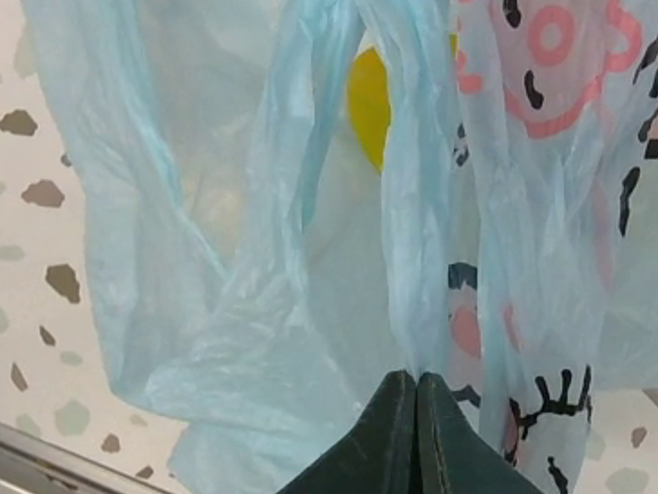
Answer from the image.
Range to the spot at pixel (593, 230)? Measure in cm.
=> 15.6
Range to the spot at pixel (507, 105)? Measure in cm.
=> 14.6
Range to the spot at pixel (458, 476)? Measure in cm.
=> 8.9
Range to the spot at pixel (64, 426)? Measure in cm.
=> 34.2
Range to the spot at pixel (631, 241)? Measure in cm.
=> 23.5
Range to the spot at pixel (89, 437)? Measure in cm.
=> 33.8
